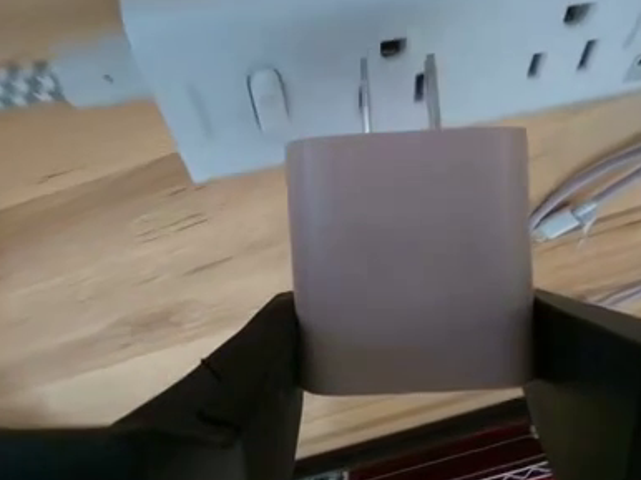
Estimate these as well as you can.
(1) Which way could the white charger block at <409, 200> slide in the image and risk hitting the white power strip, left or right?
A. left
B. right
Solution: B.
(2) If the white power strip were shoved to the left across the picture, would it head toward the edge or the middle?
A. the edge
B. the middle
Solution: B.
